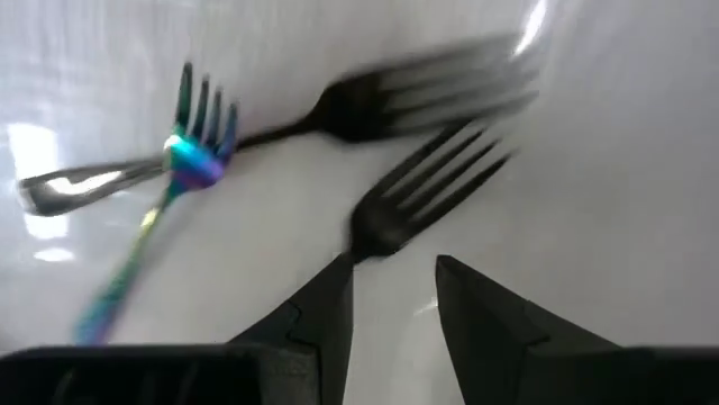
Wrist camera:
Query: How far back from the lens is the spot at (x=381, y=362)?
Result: About 16.6cm.
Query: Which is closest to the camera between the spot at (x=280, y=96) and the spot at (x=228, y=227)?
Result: The spot at (x=280, y=96).
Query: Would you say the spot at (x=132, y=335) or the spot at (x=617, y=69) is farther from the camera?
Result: The spot at (x=132, y=335).
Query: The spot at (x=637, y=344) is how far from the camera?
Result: About 14.4cm.
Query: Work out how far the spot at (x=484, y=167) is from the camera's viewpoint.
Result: About 12.5cm.
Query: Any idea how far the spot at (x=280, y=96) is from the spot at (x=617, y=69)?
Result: About 10.7cm.
